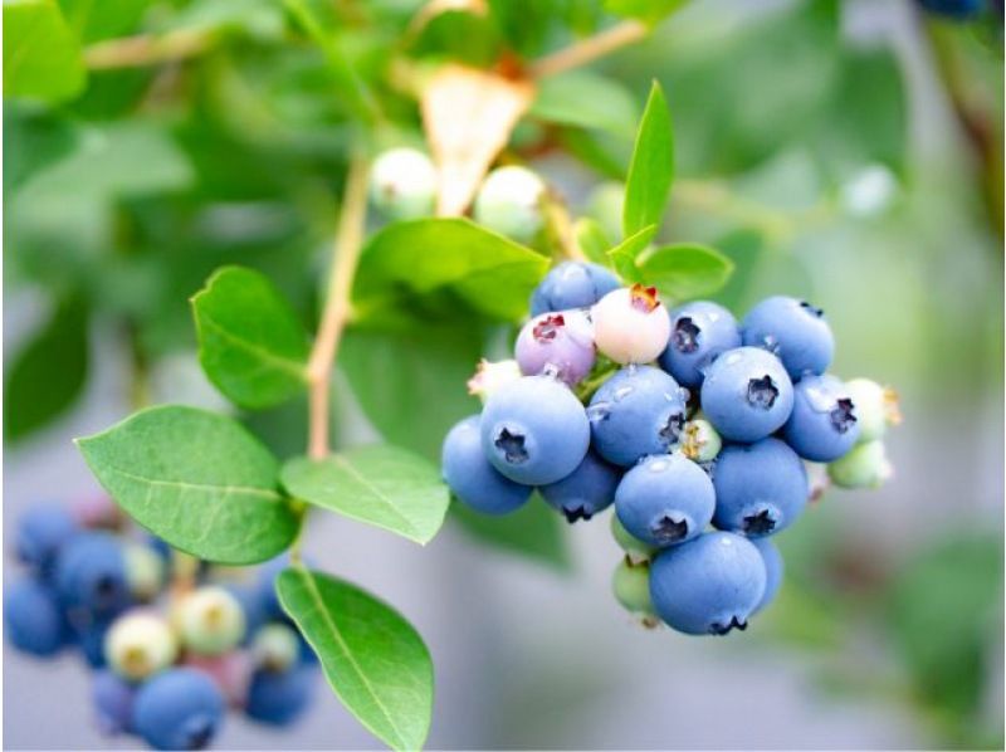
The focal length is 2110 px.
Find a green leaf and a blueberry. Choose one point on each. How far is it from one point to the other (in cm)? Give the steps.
Green leaf: at (195, 483), depth ≈ 29.0 cm
Blueberry: at (708, 584), depth ≈ 26.6 cm
Difference in the image plane ≈ 6.9 cm
Depth difference = 29.0 - 26.6 = 2.4 cm
Distance = √(difference in the image plane² + depth difference²) = √(6.9² + 2.4²) = 7.3 cm
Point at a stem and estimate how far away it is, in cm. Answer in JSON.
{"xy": [335, 306], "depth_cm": 32.9}
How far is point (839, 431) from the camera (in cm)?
27.6
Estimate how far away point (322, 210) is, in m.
0.396
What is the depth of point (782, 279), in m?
0.379
